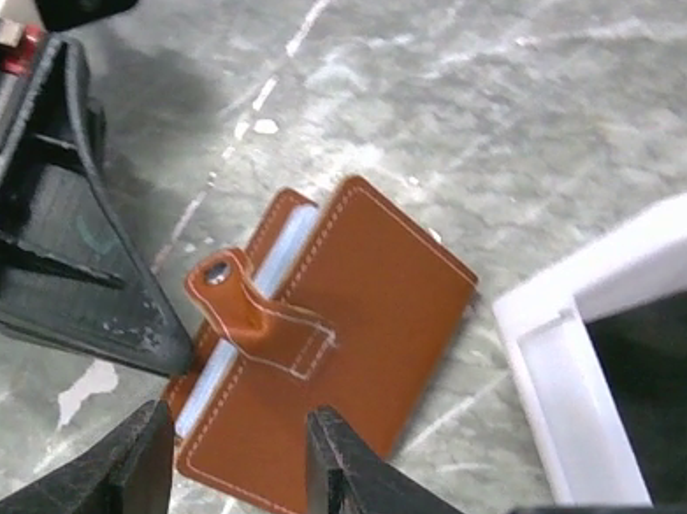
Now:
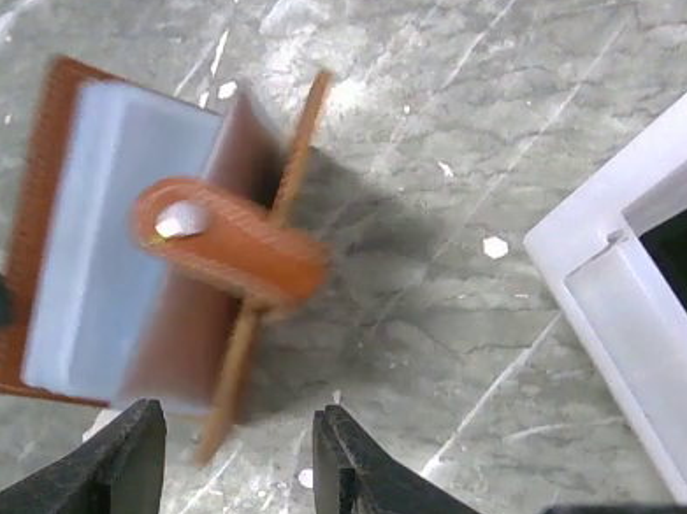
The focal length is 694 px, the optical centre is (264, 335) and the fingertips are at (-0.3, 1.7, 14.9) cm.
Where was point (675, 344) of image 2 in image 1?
[594, 411]
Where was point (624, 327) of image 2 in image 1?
[557, 389]
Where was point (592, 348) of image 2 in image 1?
[529, 401]
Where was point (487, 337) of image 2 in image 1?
[442, 381]
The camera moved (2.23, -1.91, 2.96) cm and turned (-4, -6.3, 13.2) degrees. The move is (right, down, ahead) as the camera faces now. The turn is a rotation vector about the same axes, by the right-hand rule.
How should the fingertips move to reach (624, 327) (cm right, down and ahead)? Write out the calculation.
Same point in image 1: (557, 389)
Lens distortion: small
Corrected for the turn = (557, 389) rotated by (4, 6.3, -13.2) degrees = (650, 261)
Shift in y = 261 - 327 = -66 px
Pixels from centre = 261 - 335 = -74 px
Depth = (focal length · move down - pixels from centre · move ahead) / shift = (694 · (-1.91) - (-74) · 2.96) / (-66) = (-1325.54 - (-219.04)) / (-66) = -1106.5 / (-66) = 16.8 cm
Right of the camera = (x - centre x) · depth / focal length = (624 - 264) · 16.8 / 694 = 8.7 cm
Down from the camera = (y - centre y) · depth / focal length = (327 - 335) · 16.8 / 694 = -0.2 cm
From the fingertips = (right, down, depth) - fingertips = (8.7, -0.2, 16.8) - (-0.3, 1.7, 14.9) = (9.0, -1.9, 1.9) cm
Would the fingertips close on that exact spot? no
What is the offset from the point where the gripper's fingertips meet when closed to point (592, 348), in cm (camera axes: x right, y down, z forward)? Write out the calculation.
Same point in image 1: (529, 401)
Lens distortion: small
Corrected for the turn = (529, 401) rotated by (4, 6.3, -13.2) degrees = (623, 281)
Shift in y = 281 - 348 = -67 px
Pixels from centre = 281 - 335 = -54 px
Depth = (focal length · move down - pixels from centre · move ahead) / shift = (694 · (-1.91) - (-54) · 2.96) / (-67) = (-1325.54 - (-159.84)) / (-67) = -1165.7 / (-67) = 17.4 cm
Right of the camera = (x - centre x) · depth / focal length = (592 - 264) · 17.4 / 694 = 8.2 cm
Down from the camera = (y - centre y) · depth / focal length = (348 - 335) · 17.4 / 694 = 0.3 cm
From the fingertips = (right, down, depth) - fingertips = (8.2, 0.3, 17.4) - (-0.3, 1.7, 14.9) = (8.5, -1.4, 2.5) cm
Would the fingertips close on that exact spot? no
